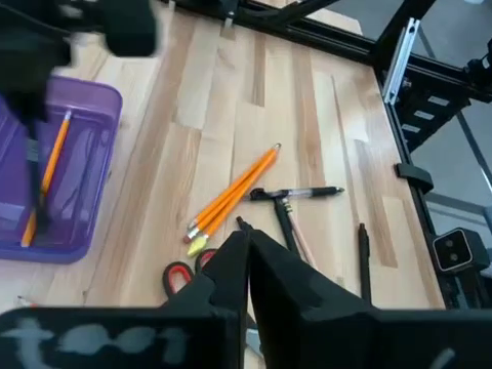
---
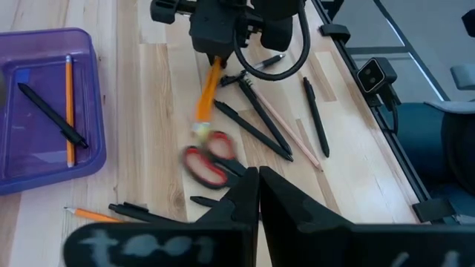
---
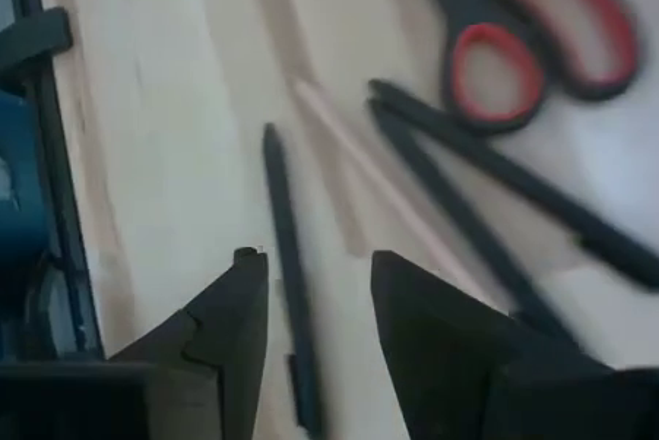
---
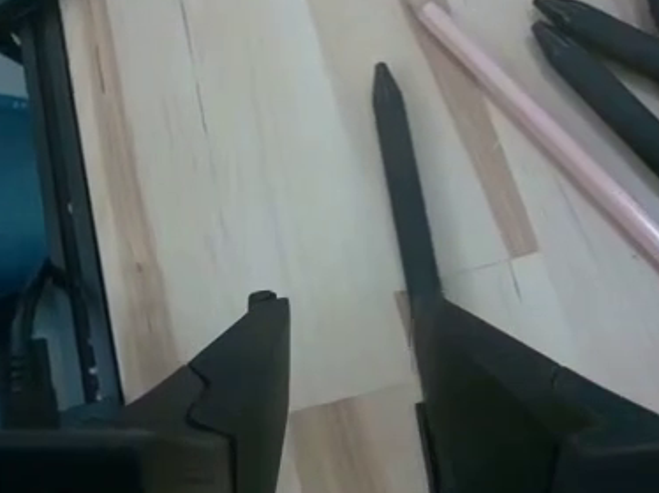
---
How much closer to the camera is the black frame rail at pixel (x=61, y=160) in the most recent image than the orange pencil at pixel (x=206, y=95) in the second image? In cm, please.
13.0
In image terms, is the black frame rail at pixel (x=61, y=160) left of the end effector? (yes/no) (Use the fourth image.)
Yes
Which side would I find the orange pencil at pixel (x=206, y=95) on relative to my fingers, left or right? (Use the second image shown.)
left
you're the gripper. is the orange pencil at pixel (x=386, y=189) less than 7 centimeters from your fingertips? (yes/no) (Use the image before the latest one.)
No
